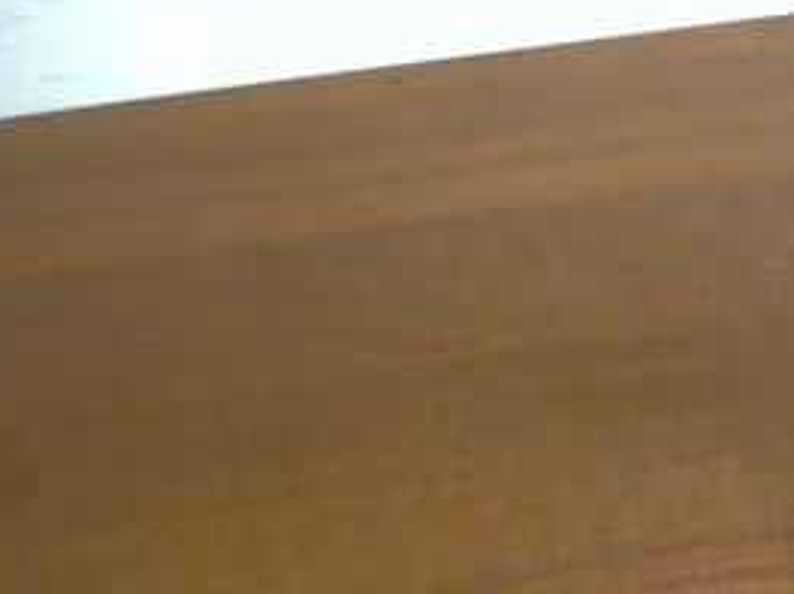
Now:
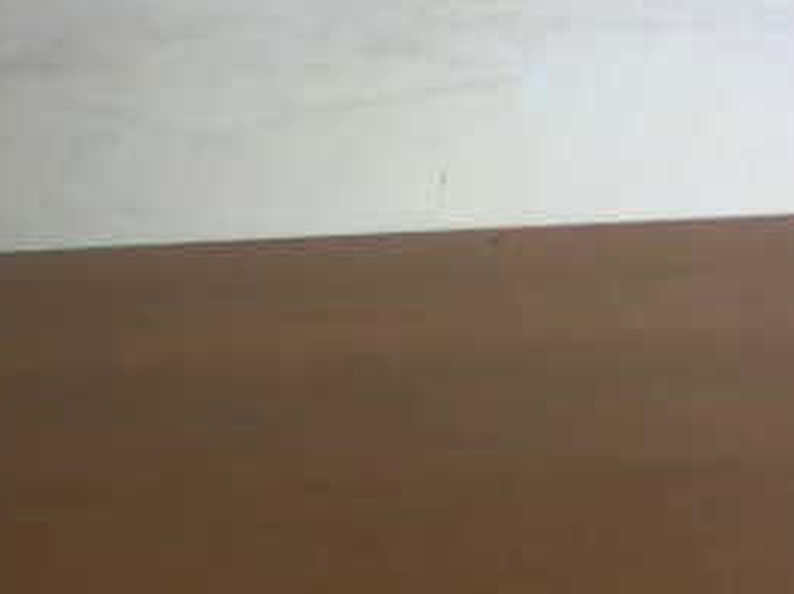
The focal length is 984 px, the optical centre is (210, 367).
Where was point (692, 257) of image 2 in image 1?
[569, 96]
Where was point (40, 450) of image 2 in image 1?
[17, 377]
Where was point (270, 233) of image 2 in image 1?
[185, 88]
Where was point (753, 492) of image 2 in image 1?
[581, 379]
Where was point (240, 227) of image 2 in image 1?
[156, 85]
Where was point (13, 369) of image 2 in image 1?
out of view
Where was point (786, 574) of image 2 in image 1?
[593, 458]
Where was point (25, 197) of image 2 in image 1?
out of view
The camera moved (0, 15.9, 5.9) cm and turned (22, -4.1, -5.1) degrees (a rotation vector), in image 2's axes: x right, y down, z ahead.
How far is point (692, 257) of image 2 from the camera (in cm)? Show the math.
Same point in image 1: (569, 96)
Lens distortion: small
Without the rotation = (569, 96) rotated by (-22, 4.1, 5.1) degrees = (648, 515)
Shift in y = 515 - 257 = 258 px
Pixels from centre = 515 - 367 = 148 px
Depth = (focal length * move down - pixels from centre * move ahead) / shift = (984 * 15.9 - 148 * 5.9) / 258 = (15645.6 - 873.2) / 258 = 14772.4 / 258 = 57.3 cm
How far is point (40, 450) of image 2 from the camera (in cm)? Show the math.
Same point in image 1: (17, 377)
Lens distortion: small
Without the rotation = (17, 377) rotated by (-22, 4.1, 5.1) degrees = (60, 757)
Shift in y = 757 - 450 = 307 px
Pixels from centre = 757 - 367 = 390 px
Depth = (focal length * move down - pixels from centre * move ahead) / shift = (984 * 15.9 - 390 * 5.9) / 307 = (15645.6 - 2301) / 307 = 13344.6 / 307 = 43.5 cm
